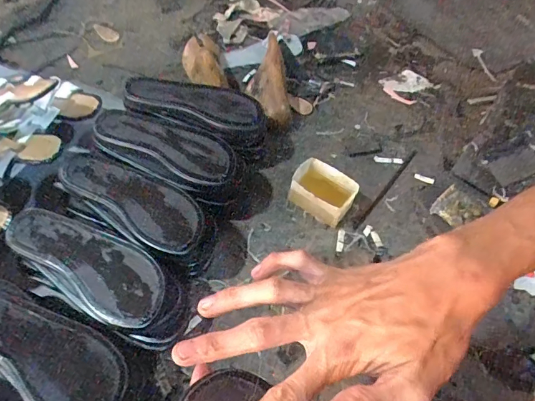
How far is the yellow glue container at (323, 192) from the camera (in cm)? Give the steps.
Edges: (294, 172), (349, 208)
True size ≈ 10.7 cm
Apparent size = √((349 - 294)² + (208 - 172)²) = 66 px
Focal length ≈ 400 px
Depth = focal length × true size / apparent size = 400 × 10.7 / 66 = 64.8 cm
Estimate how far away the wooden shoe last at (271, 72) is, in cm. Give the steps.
Edges: (270, 30), (282, 125)
True size ≈ 19.0 cm
Apparent size = √((282 - 270)² + (125 - 30)²) = 96 px
Depth = focal length × true size / apparent size = 400 × 19.0 / 96 = 79.2 cm
